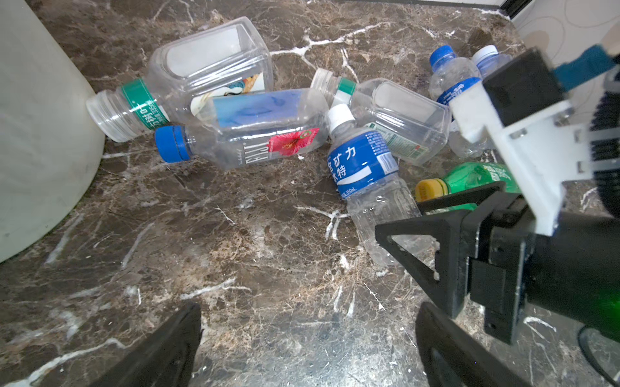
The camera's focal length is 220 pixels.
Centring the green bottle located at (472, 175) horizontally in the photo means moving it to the left.
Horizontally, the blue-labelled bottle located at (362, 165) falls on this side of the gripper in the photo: right
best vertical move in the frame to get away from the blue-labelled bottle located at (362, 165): down
